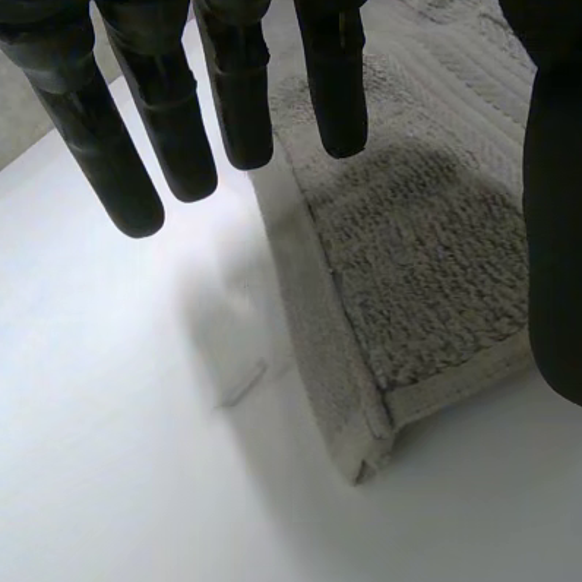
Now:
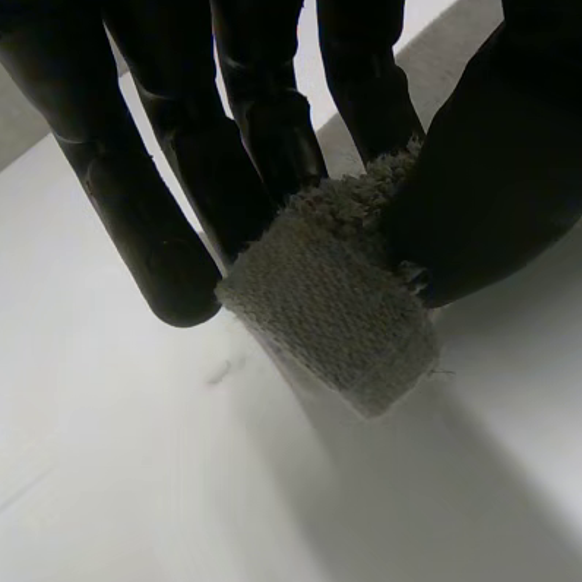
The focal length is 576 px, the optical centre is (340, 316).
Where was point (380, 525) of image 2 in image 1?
out of view
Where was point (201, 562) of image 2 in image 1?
out of view
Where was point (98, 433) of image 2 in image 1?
[19, 493]
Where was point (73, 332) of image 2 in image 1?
[33, 324]
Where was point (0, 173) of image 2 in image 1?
[17, 158]
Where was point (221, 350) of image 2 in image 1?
[249, 336]
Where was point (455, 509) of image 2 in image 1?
out of view
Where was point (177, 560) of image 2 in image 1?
out of view
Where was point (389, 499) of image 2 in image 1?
out of view
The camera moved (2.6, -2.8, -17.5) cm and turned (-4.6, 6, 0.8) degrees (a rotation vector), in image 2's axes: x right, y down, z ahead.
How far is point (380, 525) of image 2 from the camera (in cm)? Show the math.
In image 1: out of view, so can't triangulate
Estimated depth ≈ 24.1 cm
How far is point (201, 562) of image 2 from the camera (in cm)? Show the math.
In image 1: out of view, so can't triangulate
Estimated depth ≈ 27.1 cm
